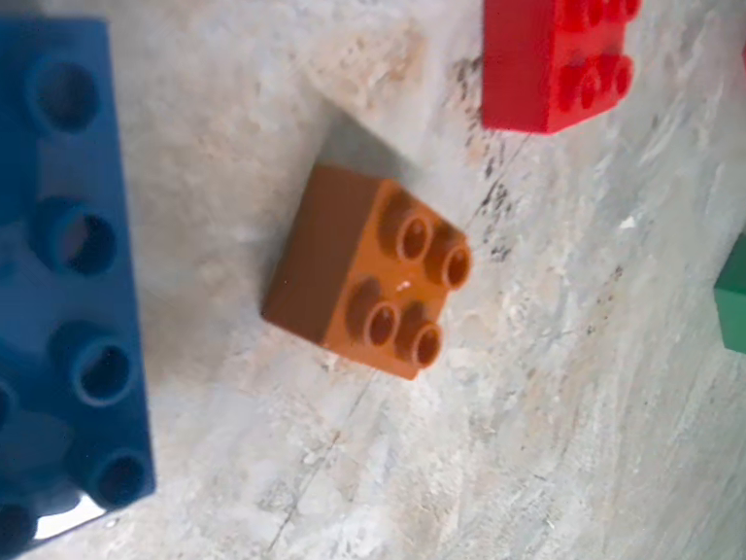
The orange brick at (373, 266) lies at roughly 12.4 centimetres from the camera.
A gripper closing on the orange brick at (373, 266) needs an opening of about 3.6 centimetres.
